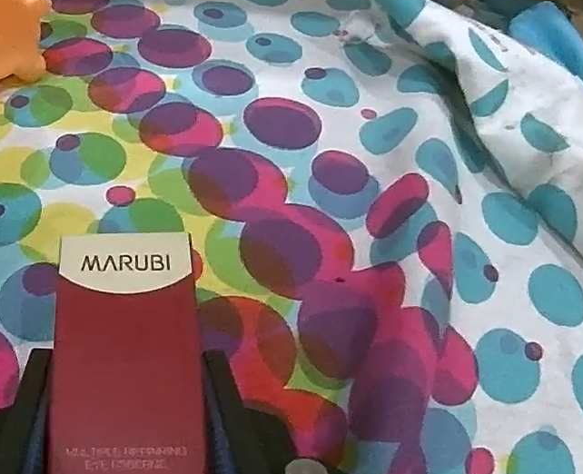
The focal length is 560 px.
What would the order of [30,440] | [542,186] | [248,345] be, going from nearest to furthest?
[30,440]
[248,345]
[542,186]

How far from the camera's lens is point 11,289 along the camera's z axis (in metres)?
0.136

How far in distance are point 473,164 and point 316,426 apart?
126mm

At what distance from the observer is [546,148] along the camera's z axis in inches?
7.70

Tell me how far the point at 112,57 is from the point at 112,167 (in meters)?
0.059

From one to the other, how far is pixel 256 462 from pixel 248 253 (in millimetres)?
84

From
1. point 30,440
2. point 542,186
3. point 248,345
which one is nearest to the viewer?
point 30,440

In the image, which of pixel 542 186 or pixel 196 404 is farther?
pixel 542 186

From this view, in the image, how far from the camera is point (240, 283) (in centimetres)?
15.3

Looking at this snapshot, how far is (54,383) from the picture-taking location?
0.092m

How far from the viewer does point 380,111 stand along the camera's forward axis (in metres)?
0.213

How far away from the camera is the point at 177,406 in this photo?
0.096 meters

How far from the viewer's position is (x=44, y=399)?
92 millimetres

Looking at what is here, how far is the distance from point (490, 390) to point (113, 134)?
0.468 ft

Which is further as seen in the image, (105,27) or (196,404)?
(105,27)

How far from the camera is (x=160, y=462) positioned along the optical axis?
9.0 cm

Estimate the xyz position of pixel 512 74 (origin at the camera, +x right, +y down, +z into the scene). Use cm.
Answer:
(9.2, -6.2, 20.7)

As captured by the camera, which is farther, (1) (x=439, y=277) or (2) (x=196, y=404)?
(1) (x=439, y=277)

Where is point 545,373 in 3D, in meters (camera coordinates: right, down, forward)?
(0.081, 0.040, 0.158)

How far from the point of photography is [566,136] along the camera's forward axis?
0.198 m

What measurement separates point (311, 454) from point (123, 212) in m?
0.086

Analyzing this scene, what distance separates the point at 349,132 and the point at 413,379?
0.100m

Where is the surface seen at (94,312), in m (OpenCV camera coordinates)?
(-0.037, 0.015, 0.102)
